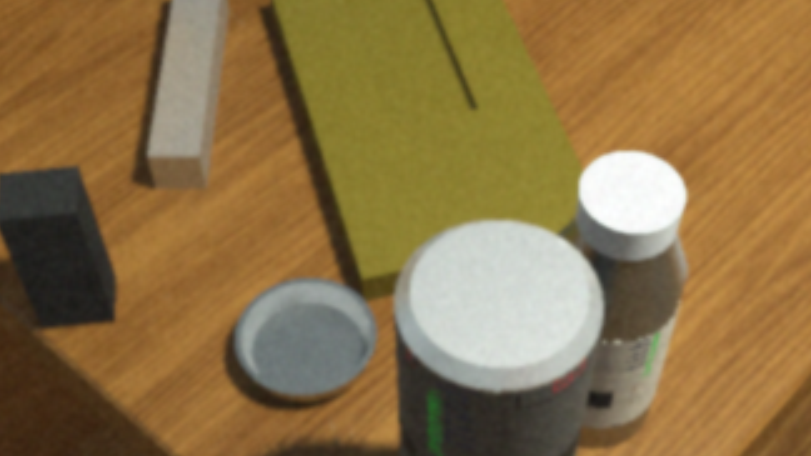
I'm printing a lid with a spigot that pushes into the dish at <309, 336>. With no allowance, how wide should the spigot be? about 4.7 cm
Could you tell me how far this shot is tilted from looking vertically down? about 39°
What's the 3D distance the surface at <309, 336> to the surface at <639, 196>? about 15.4 cm
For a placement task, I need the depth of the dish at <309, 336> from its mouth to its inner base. about 0.9 cm
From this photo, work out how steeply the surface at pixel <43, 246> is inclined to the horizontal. about 90°
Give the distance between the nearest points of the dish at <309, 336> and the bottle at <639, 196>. about 5.8 cm
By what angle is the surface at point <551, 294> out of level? about 0°
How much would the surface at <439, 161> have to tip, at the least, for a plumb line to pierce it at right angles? about 0°
